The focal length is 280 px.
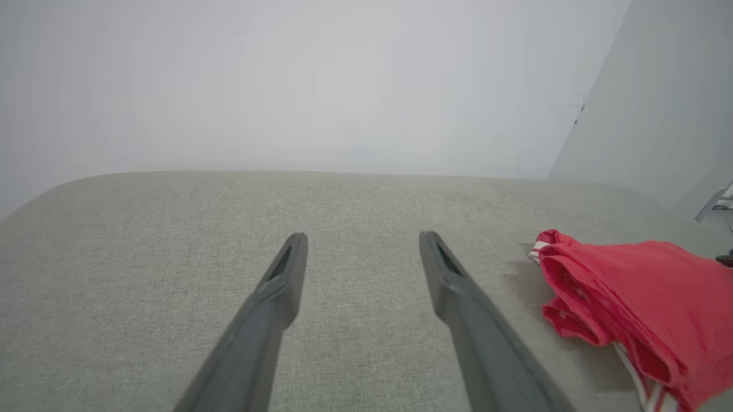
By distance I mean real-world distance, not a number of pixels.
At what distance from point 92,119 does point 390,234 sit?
0.555 m

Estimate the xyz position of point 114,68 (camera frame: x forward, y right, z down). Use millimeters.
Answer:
(447, -408, -211)

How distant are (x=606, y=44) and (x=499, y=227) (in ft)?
2.028

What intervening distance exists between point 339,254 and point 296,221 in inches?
2.89

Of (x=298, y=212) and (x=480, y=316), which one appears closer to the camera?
(x=480, y=316)

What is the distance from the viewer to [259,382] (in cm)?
6.1

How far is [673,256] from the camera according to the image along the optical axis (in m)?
0.262

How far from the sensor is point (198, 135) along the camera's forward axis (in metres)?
0.529

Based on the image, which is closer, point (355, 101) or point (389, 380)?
point (389, 380)

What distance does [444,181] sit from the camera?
1.490 ft

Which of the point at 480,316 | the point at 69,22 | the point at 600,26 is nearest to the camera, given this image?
the point at 480,316

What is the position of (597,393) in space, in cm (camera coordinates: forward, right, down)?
(19.7, 17.0, 14.4)

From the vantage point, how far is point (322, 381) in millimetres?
184

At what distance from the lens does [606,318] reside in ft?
0.685

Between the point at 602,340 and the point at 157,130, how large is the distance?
0.671 meters

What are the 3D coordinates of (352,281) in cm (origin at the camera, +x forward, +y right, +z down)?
(25.3, -1.1, 7.5)

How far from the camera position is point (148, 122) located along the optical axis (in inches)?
19.61

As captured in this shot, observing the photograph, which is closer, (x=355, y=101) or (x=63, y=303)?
(x=63, y=303)

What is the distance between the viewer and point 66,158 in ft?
1.612

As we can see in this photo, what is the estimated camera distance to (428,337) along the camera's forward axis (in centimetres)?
21.5

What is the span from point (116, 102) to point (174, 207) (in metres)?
0.304

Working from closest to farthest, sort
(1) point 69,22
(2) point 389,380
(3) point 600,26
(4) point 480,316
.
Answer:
(4) point 480,316 → (2) point 389,380 → (1) point 69,22 → (3) point 600,26

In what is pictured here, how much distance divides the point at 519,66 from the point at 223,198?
64.0cm
